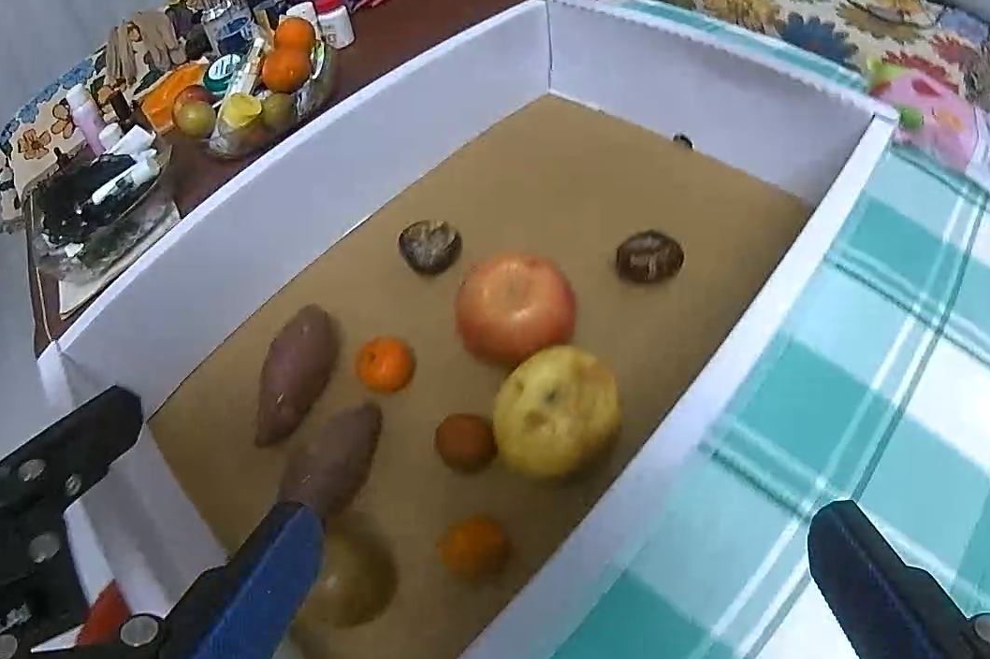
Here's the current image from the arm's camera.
When grasped by the same hand, would the yellow pear-like fruit at (x=554, y=413) stick out less far from the fingers than the mandarin at (x=385, y=363)?
no
Suppose I flip the picture like a mirror. Where does the mandarin at (x=385, y=363) land relative to the yellow pear-like fruit at (x=554, y=413): left or right?
right
